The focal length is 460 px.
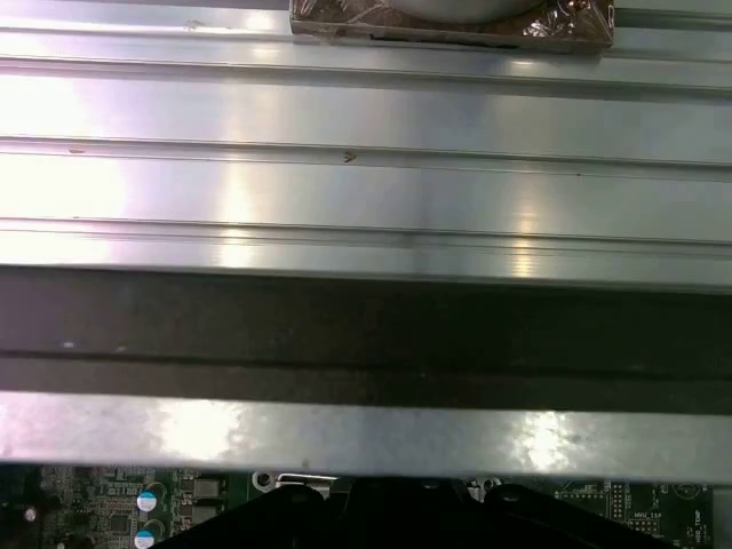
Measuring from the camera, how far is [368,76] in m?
0.228

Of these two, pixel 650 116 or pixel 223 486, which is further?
pixel 650 116

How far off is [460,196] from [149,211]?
0.505ft

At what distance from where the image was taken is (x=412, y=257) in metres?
0.227

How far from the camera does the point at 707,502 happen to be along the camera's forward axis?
190 millimetres

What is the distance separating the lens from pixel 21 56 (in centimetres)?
22.1

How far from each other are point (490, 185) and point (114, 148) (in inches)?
7.36

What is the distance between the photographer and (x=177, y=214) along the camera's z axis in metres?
0.222

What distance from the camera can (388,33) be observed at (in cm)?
22.3

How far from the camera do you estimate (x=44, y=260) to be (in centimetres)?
21.8

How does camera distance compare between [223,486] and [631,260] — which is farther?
[631,260]

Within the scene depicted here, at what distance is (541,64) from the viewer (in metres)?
0.229

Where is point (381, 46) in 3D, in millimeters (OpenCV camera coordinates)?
(9, -118, 228)

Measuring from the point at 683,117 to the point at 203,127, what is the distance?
0.242 meters

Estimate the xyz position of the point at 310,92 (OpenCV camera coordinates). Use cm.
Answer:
(-2.6, -9.4, 22.6)

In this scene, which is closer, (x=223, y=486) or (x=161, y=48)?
(x=223, y=486)

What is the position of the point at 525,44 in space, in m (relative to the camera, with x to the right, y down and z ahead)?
(0.081, -0.118, 0.225)

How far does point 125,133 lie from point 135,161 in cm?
1.5

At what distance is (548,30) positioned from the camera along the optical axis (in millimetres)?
221

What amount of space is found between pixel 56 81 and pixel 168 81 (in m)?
0.055

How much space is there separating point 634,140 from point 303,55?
0.172 meters
